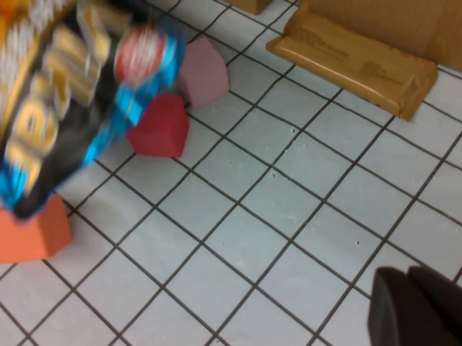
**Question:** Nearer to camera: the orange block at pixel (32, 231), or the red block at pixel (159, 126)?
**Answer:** orange block

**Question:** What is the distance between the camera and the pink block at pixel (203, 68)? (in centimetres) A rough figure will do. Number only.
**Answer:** 34

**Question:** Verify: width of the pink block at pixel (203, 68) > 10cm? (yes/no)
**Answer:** No.

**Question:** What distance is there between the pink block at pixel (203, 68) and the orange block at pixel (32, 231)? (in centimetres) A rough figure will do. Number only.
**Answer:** 17

